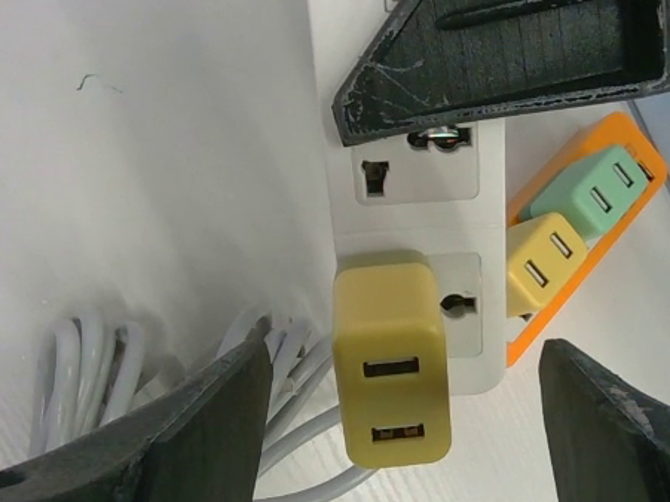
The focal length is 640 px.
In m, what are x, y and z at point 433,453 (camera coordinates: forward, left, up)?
(0.154, -0.024, -0.050)

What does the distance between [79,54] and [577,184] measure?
22.2 cm

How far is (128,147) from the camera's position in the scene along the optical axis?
0.294m

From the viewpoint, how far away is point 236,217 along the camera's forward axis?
30.0 cm

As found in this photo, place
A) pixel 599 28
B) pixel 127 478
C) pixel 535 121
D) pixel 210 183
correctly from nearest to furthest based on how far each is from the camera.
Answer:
pixel 127 478 → pixel 599 28 → pixel 210 183 → pixel 535 121

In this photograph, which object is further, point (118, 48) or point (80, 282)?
point (118, 48)

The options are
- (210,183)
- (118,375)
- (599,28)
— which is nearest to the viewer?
(599,28)

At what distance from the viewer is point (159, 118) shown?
30.0 cm

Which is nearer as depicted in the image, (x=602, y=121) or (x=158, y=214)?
(x=158, y=214)

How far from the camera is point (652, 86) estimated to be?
5.29 inches

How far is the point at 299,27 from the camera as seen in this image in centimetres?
32.5

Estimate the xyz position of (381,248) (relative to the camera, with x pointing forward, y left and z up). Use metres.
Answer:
(0.176, -0.013, 0.000)

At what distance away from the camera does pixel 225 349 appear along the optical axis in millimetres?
279

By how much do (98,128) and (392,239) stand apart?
0.172 metres

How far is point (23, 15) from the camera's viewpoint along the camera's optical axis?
0.960ft

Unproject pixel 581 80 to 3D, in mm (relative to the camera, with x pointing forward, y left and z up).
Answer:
(144, -57, 39)

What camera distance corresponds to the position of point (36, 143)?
11.20 inches

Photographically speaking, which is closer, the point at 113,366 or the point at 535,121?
the point at 113,366

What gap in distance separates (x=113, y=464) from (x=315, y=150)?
9.67 inches

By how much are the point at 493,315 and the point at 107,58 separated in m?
0.212

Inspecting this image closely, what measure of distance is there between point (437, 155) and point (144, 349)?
0.552ft

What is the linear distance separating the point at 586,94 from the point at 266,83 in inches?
7.91

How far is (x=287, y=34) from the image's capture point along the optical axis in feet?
1.060
